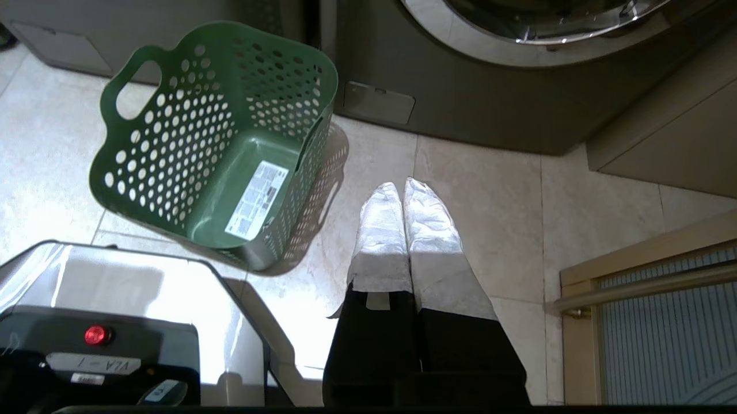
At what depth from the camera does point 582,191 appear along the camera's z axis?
0.960m

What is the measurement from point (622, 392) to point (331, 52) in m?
0.842

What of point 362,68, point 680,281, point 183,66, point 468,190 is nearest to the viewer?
point 680,281

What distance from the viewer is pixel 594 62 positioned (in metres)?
0.666

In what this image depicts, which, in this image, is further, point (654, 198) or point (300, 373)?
point (654, 198)

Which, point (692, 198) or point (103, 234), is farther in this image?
point (692, 198)

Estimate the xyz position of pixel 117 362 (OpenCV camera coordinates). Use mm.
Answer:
(-348, 218, 510)

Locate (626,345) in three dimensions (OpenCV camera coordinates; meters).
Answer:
(0.453, 0.250, 0.657)

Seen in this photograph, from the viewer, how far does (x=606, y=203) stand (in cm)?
95.2

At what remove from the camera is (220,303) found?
0.548m

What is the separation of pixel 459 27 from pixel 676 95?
458 millimetres

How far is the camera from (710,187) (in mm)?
948

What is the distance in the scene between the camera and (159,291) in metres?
0.544

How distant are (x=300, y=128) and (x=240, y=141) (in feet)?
0.506

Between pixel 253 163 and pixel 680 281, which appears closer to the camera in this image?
pixel 680 281

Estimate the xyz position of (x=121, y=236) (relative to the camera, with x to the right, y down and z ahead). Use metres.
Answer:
(-0.556, 0.070, 0.832)

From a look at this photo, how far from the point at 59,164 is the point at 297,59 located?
2.133ft

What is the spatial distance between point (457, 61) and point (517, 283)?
0.515 meters

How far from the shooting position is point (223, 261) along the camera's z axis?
80.0 cm

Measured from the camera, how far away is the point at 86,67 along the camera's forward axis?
3.040 feet

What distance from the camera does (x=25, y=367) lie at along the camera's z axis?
1.645ft

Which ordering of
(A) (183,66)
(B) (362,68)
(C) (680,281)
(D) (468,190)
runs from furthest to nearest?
(D) (468,190) → (B) (362,68) → (A) (183,66) → (C) (680,281)

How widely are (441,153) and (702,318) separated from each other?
60.8cm
